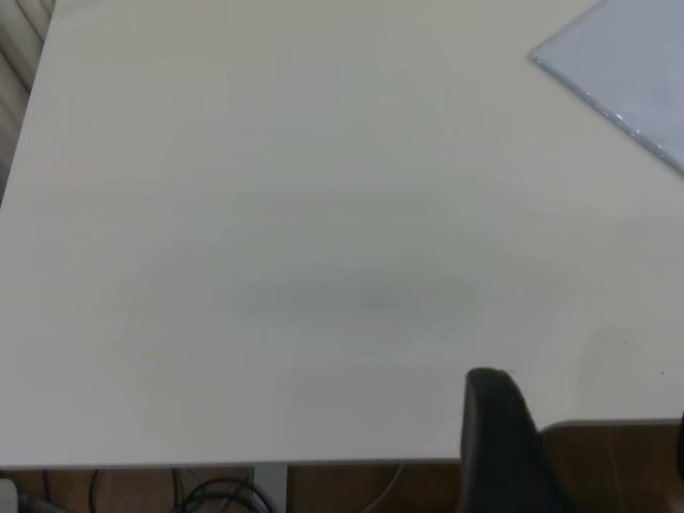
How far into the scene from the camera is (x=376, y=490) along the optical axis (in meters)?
1.18

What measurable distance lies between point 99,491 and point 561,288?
1025mm

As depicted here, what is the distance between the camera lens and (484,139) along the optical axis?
56.6 cm

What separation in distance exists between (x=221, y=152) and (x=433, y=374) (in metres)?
0.27

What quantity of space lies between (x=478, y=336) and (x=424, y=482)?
0.77 m

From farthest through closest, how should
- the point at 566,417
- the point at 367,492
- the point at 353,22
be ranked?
the point at 367,492 → the point at 353,22 → the point at 566,417

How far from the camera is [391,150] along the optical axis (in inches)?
22.30

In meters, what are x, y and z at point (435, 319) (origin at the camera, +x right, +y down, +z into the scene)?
(0.066, 0.042, 0.499)

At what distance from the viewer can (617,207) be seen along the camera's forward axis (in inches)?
20.89

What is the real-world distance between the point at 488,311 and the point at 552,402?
0.08 metres

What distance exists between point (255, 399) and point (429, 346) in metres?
0.13

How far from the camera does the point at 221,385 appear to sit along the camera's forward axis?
0.49m

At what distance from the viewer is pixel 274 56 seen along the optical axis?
619mm

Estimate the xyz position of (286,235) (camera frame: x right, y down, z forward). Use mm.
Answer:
(-51, -24, 536)

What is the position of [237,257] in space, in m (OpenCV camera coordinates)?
(-0.090, -0.006, 0.530)

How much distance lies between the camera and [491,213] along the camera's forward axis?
0.54 m

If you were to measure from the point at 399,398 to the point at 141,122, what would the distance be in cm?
33.9

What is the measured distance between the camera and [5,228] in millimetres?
555

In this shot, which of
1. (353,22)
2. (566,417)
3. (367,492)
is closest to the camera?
(566,417)

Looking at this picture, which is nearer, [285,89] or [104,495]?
[285,89]

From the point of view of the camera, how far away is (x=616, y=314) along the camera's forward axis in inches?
19.43

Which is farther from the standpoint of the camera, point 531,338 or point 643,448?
point 643,448

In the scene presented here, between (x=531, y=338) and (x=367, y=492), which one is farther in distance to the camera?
(x=367, y=492)
